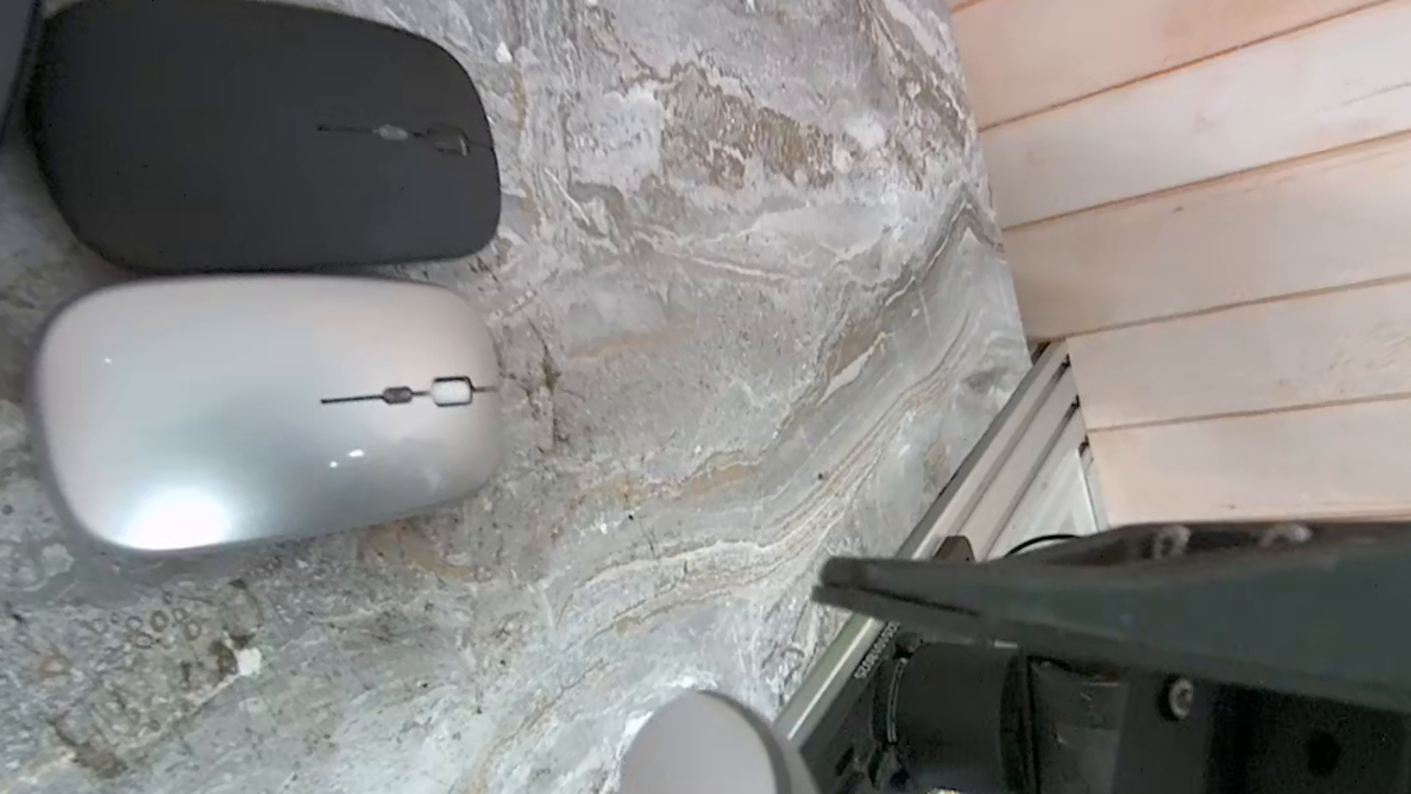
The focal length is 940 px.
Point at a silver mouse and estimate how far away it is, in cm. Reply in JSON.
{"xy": [252, 404], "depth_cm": 20.8}
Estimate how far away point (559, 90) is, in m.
0.309
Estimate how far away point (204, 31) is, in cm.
20.7
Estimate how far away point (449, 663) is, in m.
0.267
